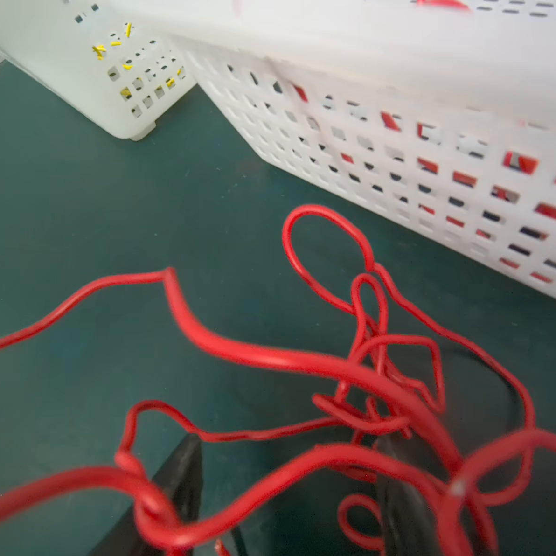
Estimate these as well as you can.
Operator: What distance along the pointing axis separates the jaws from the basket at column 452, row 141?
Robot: 28 mm
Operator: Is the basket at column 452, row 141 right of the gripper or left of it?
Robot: right
